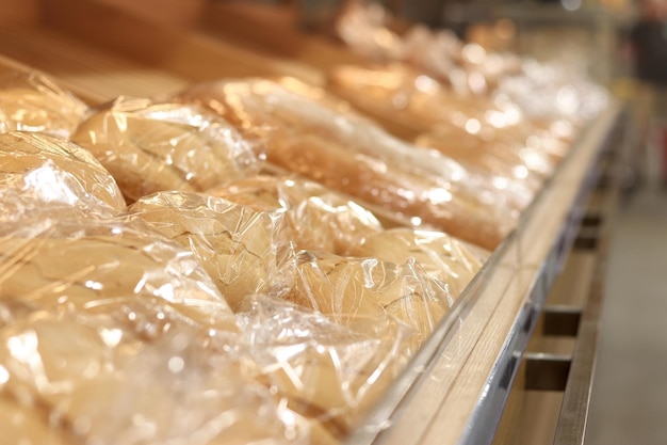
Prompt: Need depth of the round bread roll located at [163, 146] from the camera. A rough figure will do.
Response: About 122cm

